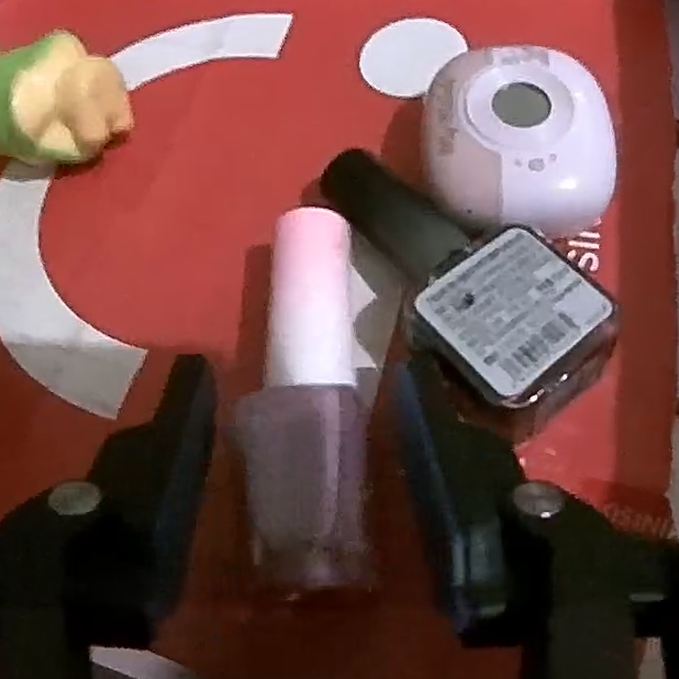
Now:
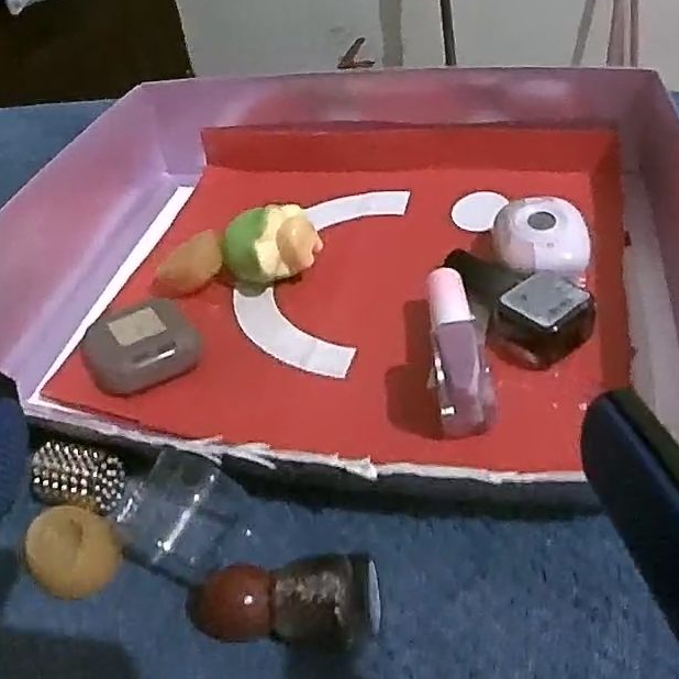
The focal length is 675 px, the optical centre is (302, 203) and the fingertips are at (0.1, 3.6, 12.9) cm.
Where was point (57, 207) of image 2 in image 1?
out of view
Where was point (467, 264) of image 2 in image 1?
[369, 188]
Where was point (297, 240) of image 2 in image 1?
[86, 101]
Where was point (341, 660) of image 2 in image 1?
out of view
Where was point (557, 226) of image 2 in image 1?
[553, 121]
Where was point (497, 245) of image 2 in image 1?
[429, 147]
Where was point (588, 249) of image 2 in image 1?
[610, 167]
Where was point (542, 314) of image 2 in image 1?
[503, 360]
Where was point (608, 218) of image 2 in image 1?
[643, 84]
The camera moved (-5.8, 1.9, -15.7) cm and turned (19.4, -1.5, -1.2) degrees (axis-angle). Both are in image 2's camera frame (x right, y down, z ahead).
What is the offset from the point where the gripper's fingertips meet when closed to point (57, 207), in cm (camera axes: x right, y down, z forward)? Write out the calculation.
In image 1: out of view, so can't triangulate
Depth ≈ 35.1 cm
Right of the camera ≈ -13.3 cm
Down from the camera ≈ 0.2 cm
From the fingertips = (right, down, depth) − fingertips = (-13.3, 0.2, 35.1) − (0.1, 3.6, 12.9) = (-13.4, -3.4, 22.2) cm
Is that point where the fingertips would close? no
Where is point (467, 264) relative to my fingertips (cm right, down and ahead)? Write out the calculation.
In image 1: (369, 188)
Lens distortion: small
With the camera's turn undone = (369, 188) rotated by (-19.4, 1.5, 1.2) degrees = (389, 426)
Shift in y = 426 − 264 = 162 px
Pixels from centre = 426 − 203 = 223 px
Depth = (focal length × move down − pixels from centre × move ahead) / shift = (675 × 1.9 − 223 × (-15.7)) / 162 = (1282.5 − (-3501.1)) / 162 = 4783.6 / 162 = 29.5 cm
Right of the camera ≈ 7.4 cm
Down from the camera ≈ 2.7 cm
From the fingertips = (right, down, depth) − fingertips = (7.4, 2.7, 29.5) − (0.1, 3.6, 12.9) = (7.3, -0.9, 16.6) cm
Is that point where the fingertips would close? no
